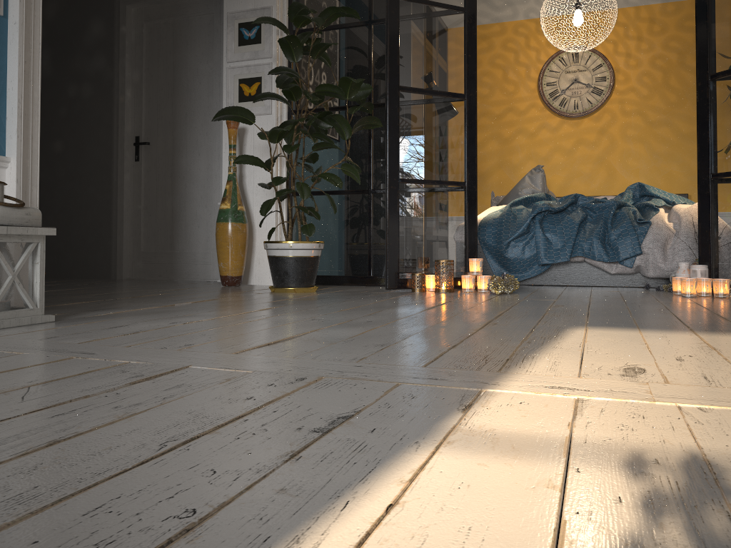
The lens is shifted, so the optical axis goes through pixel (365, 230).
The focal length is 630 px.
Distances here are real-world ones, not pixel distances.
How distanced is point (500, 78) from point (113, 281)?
4.27 metres

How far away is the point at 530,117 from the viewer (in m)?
6.50

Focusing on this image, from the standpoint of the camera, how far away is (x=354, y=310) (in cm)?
261

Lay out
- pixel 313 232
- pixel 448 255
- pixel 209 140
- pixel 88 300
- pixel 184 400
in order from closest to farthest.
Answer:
pixel 184 400 < pixel 88 300 < pixel 313 232 < pixel 448 255 < pixel 209 140

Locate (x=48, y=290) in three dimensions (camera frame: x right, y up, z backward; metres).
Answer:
(-1.87, -0.35, -3.73)

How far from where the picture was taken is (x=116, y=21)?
5162 millimetres

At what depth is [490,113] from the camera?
21.8 ft

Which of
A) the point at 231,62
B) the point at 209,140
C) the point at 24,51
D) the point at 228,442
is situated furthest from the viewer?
the point at 209,140

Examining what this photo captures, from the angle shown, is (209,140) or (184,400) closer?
(184,400)

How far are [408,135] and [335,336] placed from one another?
7.12 ft

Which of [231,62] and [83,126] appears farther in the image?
[83,126]

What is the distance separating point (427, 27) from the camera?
12.7 ft

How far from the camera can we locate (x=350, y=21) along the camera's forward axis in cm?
434

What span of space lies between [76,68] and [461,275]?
145 inches

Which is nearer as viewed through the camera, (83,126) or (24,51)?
(24,51)

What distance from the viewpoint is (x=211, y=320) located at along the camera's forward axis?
222cm

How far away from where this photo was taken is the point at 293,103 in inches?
176

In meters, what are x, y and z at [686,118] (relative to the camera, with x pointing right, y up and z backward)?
(3.05, 1.07, -6.00)

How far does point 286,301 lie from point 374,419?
2.14m

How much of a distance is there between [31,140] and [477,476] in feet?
7.70

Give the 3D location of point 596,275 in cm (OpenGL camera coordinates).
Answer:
(154, -30, -421)

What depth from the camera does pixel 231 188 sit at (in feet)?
13.7

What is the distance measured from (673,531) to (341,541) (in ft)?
0.98
